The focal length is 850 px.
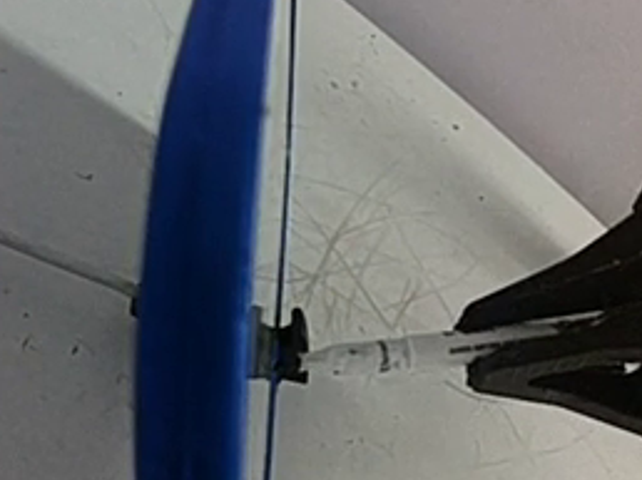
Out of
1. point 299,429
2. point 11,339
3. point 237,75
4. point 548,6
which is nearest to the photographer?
point 237,75

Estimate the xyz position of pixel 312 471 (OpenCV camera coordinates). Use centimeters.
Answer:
(-0.2, 8.8, 31.5)

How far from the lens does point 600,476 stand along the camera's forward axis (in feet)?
1.466

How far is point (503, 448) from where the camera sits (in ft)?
1.334

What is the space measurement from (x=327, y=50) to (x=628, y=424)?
39.8cm

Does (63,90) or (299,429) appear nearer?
(299,429)

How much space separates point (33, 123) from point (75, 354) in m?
0.115

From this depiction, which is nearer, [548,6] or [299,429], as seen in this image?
[299,429]

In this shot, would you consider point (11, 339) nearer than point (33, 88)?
Yes

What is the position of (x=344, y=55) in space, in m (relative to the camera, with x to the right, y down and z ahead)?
(0.018, -0.132, 0.601)

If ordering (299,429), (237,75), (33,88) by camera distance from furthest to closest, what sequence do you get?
(33,88) → (299,429) → (237,75)

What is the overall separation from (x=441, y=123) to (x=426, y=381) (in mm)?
277

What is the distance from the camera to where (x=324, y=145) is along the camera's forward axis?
0.493m

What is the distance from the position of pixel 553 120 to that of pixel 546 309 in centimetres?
52.7

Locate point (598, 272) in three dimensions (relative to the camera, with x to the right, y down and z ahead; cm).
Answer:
(7.7, 0.9, 22.8)

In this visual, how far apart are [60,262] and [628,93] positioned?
1.819ft

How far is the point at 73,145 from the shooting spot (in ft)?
1.149

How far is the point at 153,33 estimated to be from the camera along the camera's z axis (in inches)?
17.86

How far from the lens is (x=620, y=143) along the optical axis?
0.720m

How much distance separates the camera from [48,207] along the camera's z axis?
316mm

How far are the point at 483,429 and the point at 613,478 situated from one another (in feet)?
0.363

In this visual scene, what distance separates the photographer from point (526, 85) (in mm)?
715

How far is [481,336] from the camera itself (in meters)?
0.226
